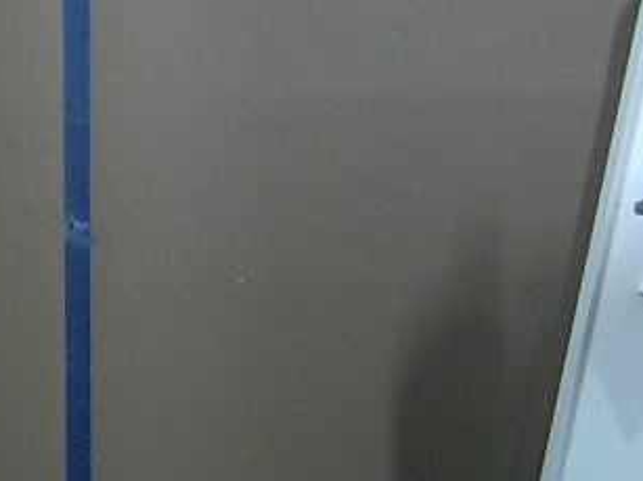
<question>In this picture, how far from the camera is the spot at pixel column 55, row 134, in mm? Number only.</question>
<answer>354</answer>
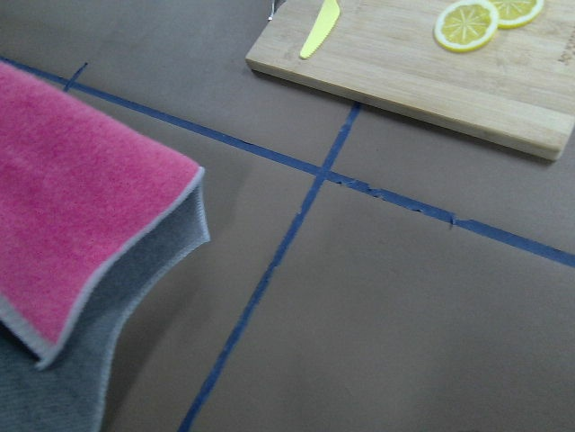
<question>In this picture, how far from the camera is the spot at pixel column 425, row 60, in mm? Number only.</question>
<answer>405</answer>
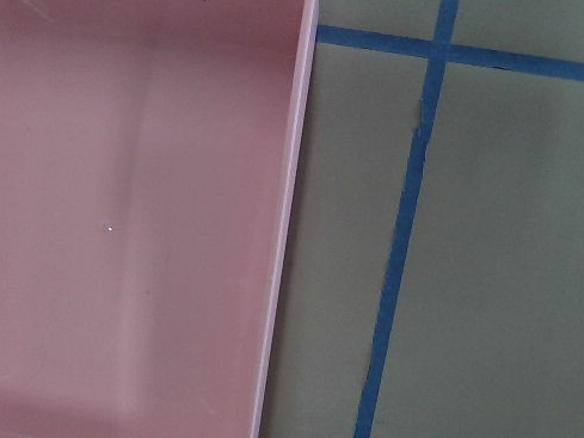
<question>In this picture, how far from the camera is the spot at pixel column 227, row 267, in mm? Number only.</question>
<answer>344</answer>
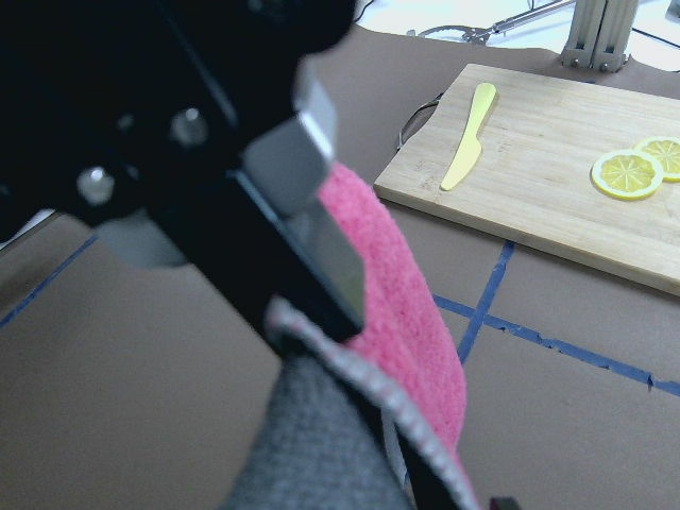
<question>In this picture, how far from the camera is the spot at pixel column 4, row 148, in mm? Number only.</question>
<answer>68</answer>
